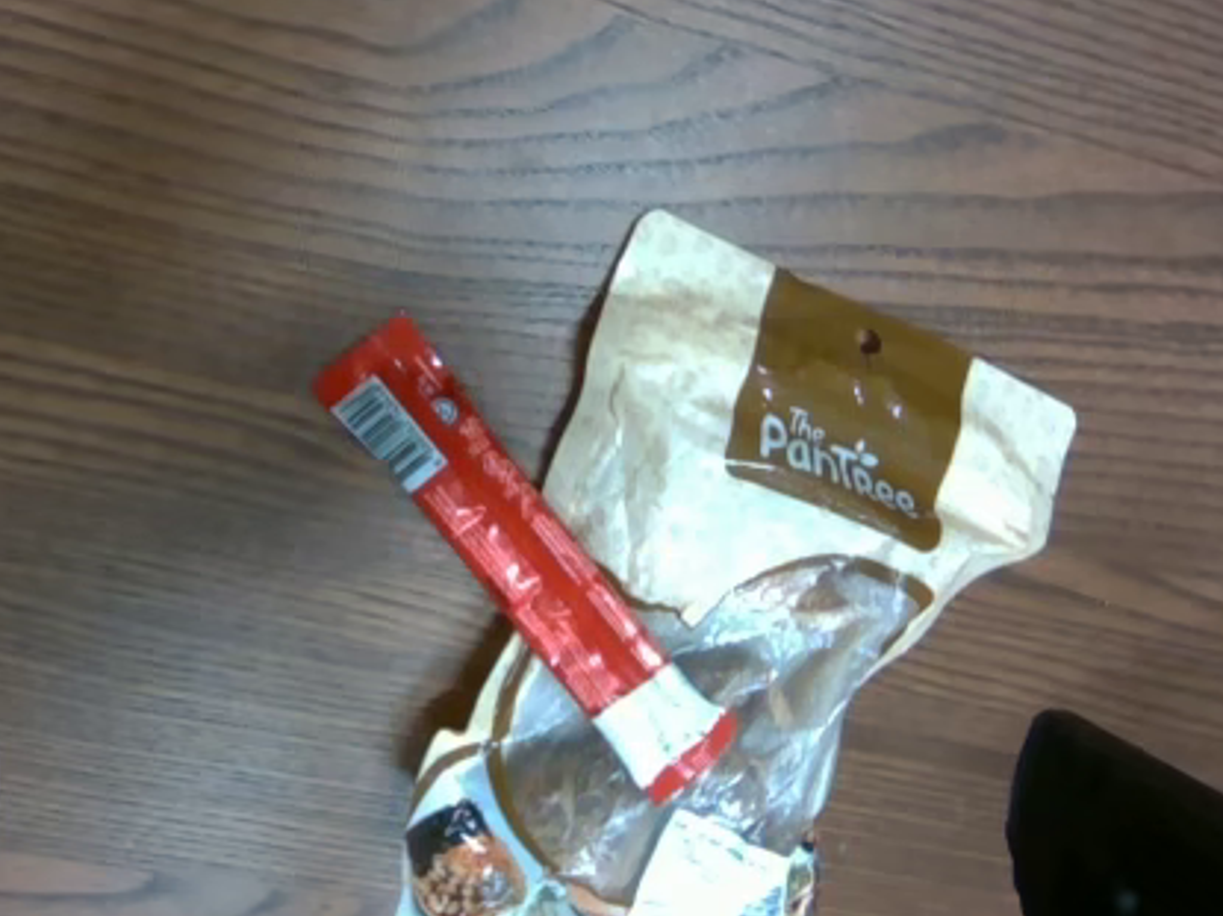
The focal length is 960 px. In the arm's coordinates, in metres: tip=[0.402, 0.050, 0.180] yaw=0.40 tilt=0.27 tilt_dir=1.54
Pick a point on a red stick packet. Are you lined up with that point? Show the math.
Red stick packet: at (387, 390)
Where the gripper would land: (412, 416)
Error right in the picture ≈ -0.007 m
Error up in the picture ≈ 0.007 m
Picture right, in the arm's axes = (cos(yaw), sin(yaw)) = (cos(0.40), sin(0.40)) = (0.921, 0.389)
Picture up, in the arm's axes = (-sin(yaw), cos(yaw)) = (-0.389, 0.921)
Move = error right × picture right + error up × picture up = -0.007 × (0.921, 0.389) + 0.007 × (-0.389, 0.921) = (-0.009, 0.004) m
Target = tip + move = (0.402, 0.050) + (-0.009, 0.004) = (0.393, 0.054) m
Length of the move = √((-0.009)² + 0.004²) = 0.010 m
Lined up (within 0.02 m)? 0.010 < 0.02, so yes
